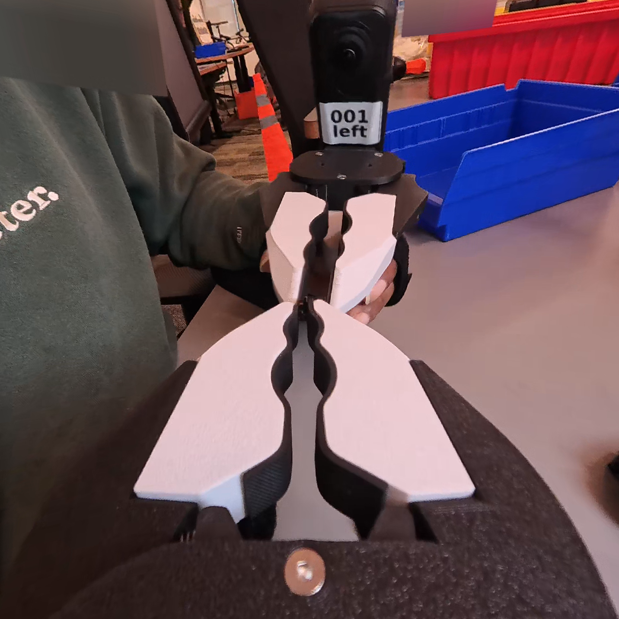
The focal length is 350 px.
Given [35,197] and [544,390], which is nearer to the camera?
[35,197]

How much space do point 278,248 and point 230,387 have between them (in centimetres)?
10.0

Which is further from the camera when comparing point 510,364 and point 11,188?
point 510,364

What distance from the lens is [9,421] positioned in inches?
7.18

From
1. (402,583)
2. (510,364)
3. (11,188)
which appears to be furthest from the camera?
(510,364)

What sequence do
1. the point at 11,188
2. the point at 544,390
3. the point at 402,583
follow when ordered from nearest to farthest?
the point at 402,583, the point at 11,188, the point at 544,390

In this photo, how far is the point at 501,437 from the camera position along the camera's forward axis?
2.89 inches

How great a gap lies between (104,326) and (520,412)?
0.290 m

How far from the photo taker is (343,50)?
196 mm

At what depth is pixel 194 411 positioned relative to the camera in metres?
0.079

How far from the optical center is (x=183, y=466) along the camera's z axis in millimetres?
66

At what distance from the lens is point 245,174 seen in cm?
304.0

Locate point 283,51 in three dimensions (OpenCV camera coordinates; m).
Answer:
(-0.071, -0.700, 0.992)

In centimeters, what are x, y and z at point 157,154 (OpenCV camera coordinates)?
(-15.4, -15.6, 36.1)

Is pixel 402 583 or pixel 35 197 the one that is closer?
pixel 402 583

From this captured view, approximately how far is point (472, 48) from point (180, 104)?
0.536 metres

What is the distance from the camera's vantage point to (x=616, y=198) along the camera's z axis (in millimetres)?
447

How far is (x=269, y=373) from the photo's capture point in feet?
0.296

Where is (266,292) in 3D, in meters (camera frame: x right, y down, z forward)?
(-0.044, -0.016, 0.354)

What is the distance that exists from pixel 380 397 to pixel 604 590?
0.155 feet

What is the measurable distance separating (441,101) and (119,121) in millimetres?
435

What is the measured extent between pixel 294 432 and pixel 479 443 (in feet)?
0.608

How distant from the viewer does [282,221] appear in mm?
190
